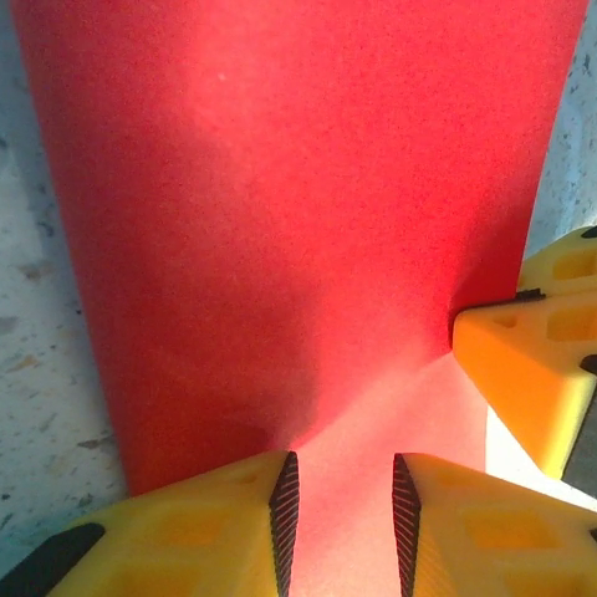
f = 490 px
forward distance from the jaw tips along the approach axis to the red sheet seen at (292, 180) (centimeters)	0.9
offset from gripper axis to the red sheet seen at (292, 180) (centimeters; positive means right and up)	(-0.9, 5.4)
